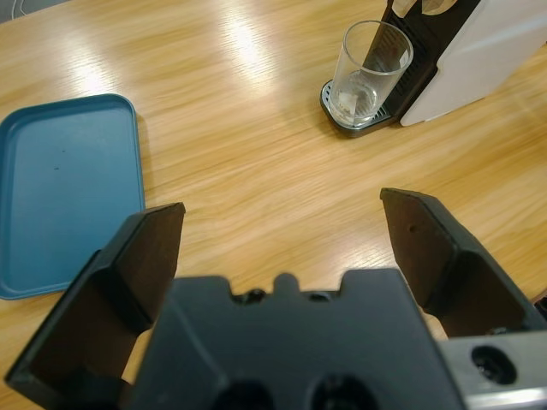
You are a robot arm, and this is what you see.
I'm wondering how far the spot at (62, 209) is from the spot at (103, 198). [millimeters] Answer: 45
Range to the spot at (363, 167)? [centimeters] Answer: 33.8
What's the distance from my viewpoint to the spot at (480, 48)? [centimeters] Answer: 25.3
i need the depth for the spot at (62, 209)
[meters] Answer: 0.294
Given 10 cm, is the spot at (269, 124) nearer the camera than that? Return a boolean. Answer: False
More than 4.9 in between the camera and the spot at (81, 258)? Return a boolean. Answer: True
